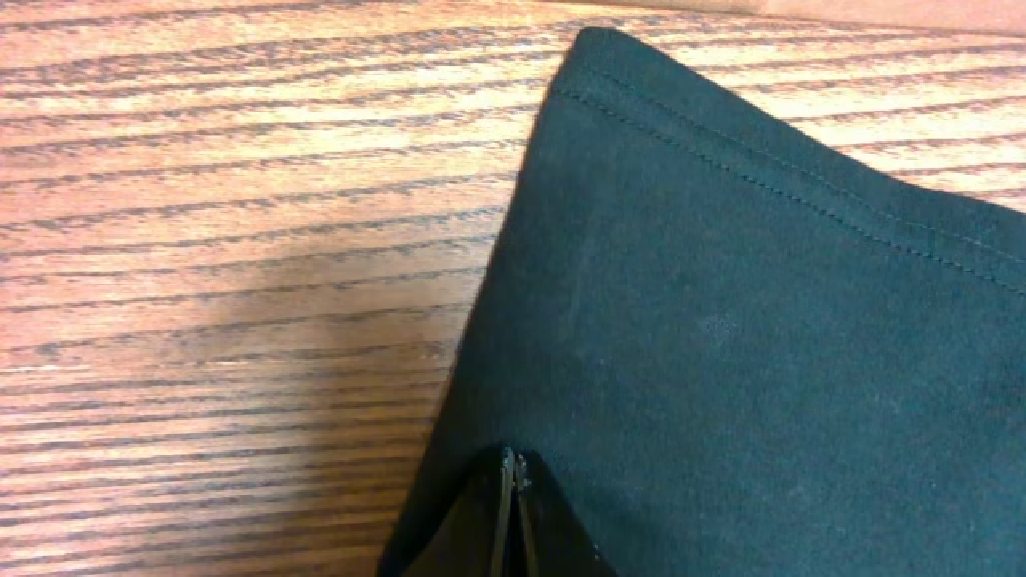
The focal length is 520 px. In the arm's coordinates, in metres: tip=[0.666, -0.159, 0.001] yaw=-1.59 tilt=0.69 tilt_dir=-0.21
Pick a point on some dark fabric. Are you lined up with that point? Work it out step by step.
Dark fabric: at (743, 350)
Where the gripper would land, going straight down: (505, 469)
Offset right in the image: about 0.053 m
Offset up in the image: about 0.024 m
Image right, in the arm's axes = (cos(yaw), sin(yaw)) = (cos(-1.59), sin(-1.59)) = (-0.019, -1.000)
Image up, in the arm's axes = (-sin(yaw), cos(yaw)) = (1.000, -0.019)
Move = offset right * image right + offset up * image up = 0.053 * (-0.019, -1.000) + 0.024 * (1.000, -0.019) = (0.023, -0.053) m
Target = tip + move = (0.666, -0.159) + (0.023, -0.053) = (0.689, -0.212) m
Distance to move = sqrt(0.023^2 + (-0.053)^2) = 0.058 m
Lined up (within 0.02 m)? 0.058 >= 0.02, so no
